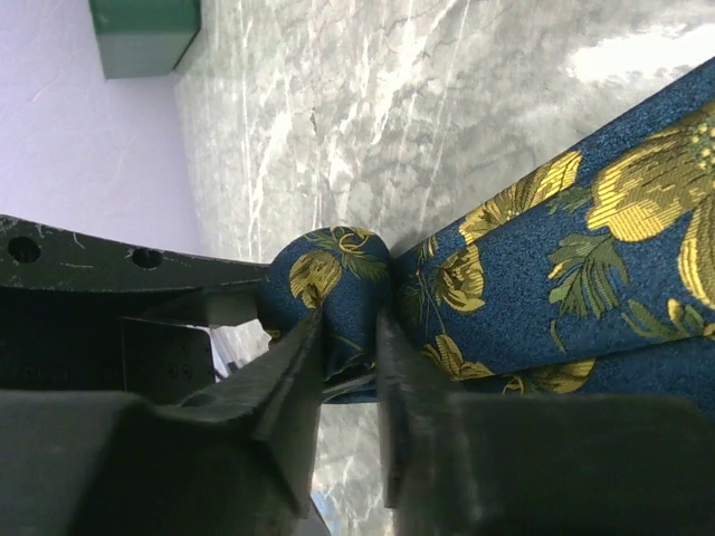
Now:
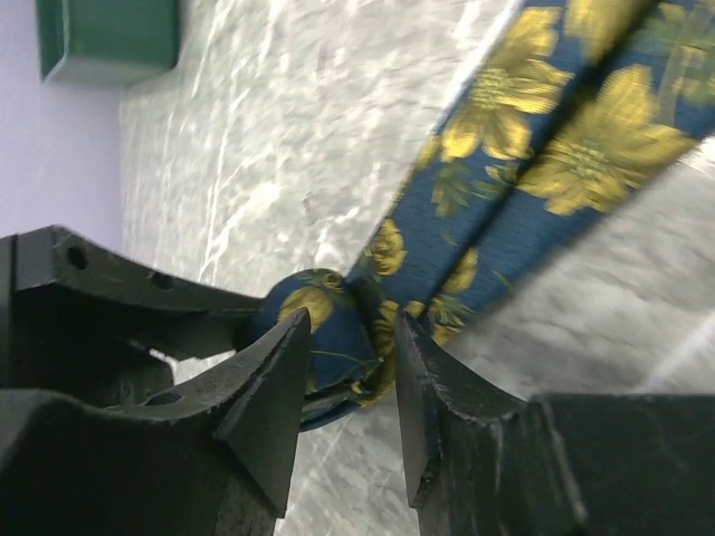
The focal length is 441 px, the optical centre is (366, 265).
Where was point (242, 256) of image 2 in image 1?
[275, 202]
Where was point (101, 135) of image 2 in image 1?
[165, 123]
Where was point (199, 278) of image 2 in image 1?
[249, 238]
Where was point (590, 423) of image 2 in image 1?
on the gripper
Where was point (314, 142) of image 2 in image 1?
[310, 47]
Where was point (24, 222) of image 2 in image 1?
[113, 215]
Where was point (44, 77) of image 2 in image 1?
[106, 75]
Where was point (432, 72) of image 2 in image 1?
out of view
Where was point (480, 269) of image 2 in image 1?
moved
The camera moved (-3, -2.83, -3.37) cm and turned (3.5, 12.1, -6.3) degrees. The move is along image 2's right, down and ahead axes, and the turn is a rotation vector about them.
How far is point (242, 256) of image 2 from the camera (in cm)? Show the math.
Same point in image 1: (275, 202)
Lens distortion: small
With the camera's turn undone = (275, 202) rotated by (-3.5, -12.1, 6.3) degrees = (180, 211)
Shift in x = 180 - 242 = -62 px
Pixels from centre = 180 - 366 = -186 px
Depth = (focal length · move right - pixels from centre · move ahead) / shift = (441 · (-3) - (-186) · (-3.37)) / (-62) = (-1323 - 626.82) / (-62) = -1949.82 / (-62) = 31.4 cm
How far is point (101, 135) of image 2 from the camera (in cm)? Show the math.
Same point in image 1: (165, 123)
Lens distortion: small
With the camera's turn undone = (165, 123) rotated by (-3.5, -12.1, 6.3) degrees = (63, 108)
Shift in x = 63 - 101 = -38 px
Pixels from centre = 63 - 366 = -303 px
Depth = (focal length · move right - pixels from centre · move ahead) / shift = (441 · (-3) - (-303) · (-3.37)) / (-38) = (-1323 - 1021.11) / (-38) = -2344.11 / (-38) = 61.7 cm
